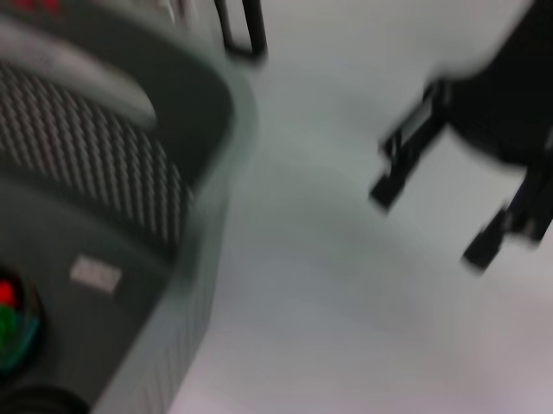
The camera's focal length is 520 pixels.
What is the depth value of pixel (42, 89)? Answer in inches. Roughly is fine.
about 12 in
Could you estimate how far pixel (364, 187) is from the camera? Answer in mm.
about 450 mm
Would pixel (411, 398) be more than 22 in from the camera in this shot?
no
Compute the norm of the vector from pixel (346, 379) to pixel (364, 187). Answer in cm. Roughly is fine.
about 17 cm
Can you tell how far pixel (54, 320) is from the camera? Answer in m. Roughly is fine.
about 0.35 m
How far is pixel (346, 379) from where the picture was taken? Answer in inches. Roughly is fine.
about 14 in
